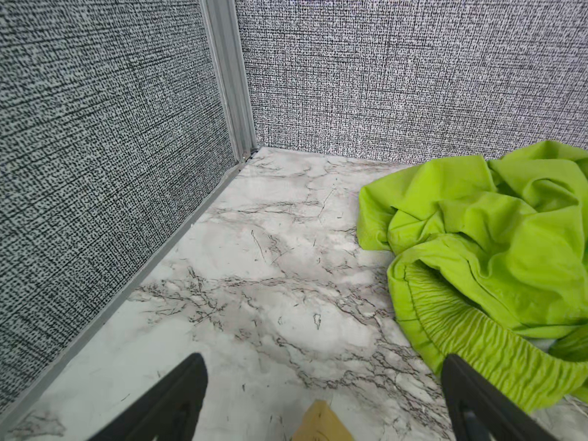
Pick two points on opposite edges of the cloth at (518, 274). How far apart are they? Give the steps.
Actual size ≈ 21.7 cm
Opposite edges: (499, 159), (540, 407)
Size in pixels = √((540 − 499)² + (407 − 159)²) = 251 px
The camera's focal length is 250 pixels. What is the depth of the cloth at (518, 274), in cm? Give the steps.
Depth = focal length × actual size ÷ size in pixels = 250 × 21.7 ÷ 251 = 21.6 cm
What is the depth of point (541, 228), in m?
0.215
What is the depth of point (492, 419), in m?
0.060
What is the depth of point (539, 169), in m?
0.243
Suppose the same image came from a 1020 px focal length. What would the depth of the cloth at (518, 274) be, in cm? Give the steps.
Depth = focal length × actual size ÷ size in pixels = 1020 × 21.7 ÷ 251 = 88.2 cm
